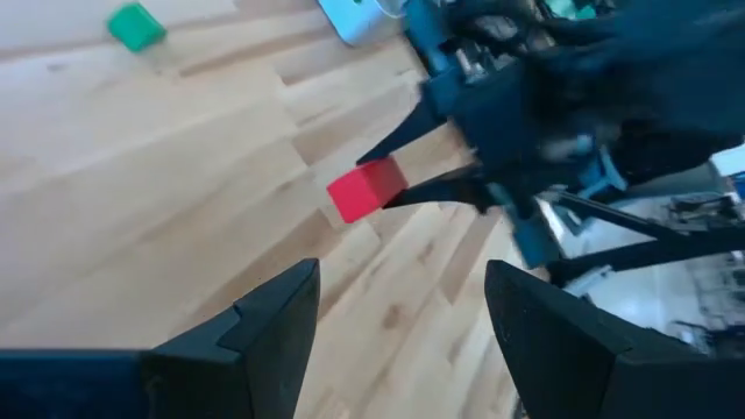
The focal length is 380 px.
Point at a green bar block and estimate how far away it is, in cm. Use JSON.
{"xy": [133, 25], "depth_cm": 32.3}
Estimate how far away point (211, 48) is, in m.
0.389
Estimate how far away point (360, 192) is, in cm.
23.3
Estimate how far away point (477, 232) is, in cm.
63.8
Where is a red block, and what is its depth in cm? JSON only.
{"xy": [368, 186], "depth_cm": 23.1}
